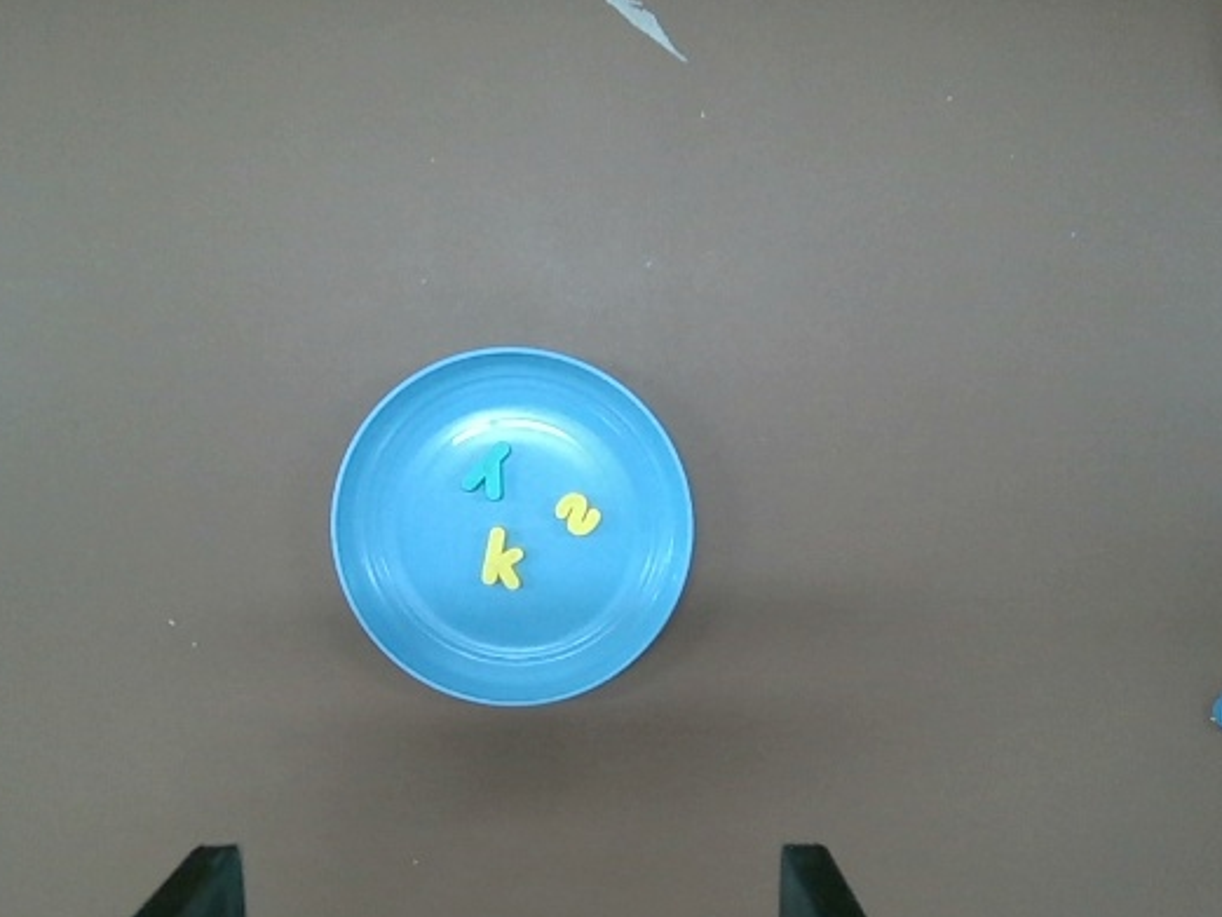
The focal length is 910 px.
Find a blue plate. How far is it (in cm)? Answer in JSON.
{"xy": [514, 524], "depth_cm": 51.5}
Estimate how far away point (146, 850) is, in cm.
54.4
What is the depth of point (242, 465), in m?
0.52
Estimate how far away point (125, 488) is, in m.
0.52
